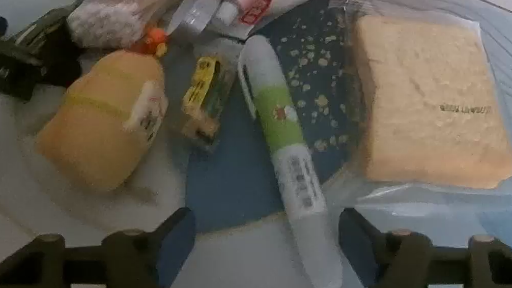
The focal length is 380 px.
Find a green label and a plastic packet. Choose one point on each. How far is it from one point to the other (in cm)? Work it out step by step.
Green label: at (273, 102), depth: about 18.5 cm
Plastic packet: at (434, 141), depth: about 16.4 cm
Difference across the image: about 7.7 cm
Depth difference = 18.5 - 16.4 = 2.1 cm
Total distance = sqrt(difference across the image^2 + depth difference^2) = sqrt(7.7^2 + 2.1^2) = 8.0 cm
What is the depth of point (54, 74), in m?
0.203
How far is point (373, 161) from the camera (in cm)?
16.5
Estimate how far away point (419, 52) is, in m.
0.195
